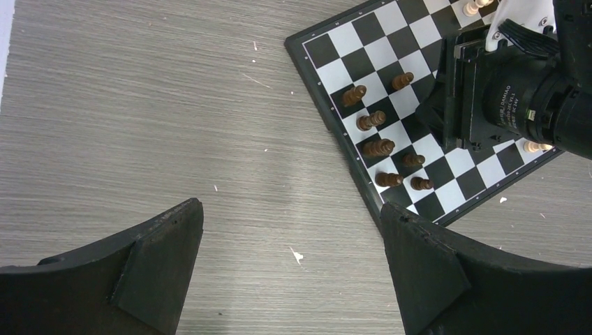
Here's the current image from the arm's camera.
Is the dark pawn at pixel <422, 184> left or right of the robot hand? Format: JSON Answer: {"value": "right"}
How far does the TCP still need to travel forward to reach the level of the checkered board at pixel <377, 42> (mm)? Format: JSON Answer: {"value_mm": 254}
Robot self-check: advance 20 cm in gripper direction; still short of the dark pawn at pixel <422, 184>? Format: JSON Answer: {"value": false}
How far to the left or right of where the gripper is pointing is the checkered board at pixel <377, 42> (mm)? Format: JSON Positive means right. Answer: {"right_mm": 97}
